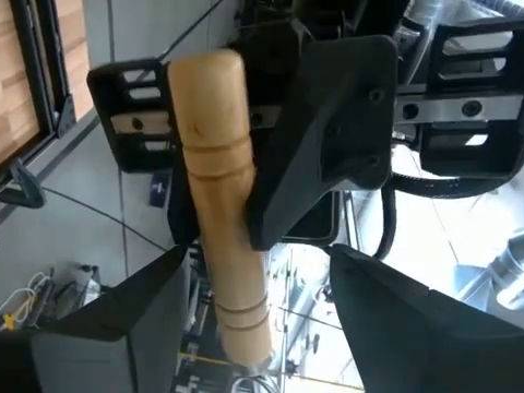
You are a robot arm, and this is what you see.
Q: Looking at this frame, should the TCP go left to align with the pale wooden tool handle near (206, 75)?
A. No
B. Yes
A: B
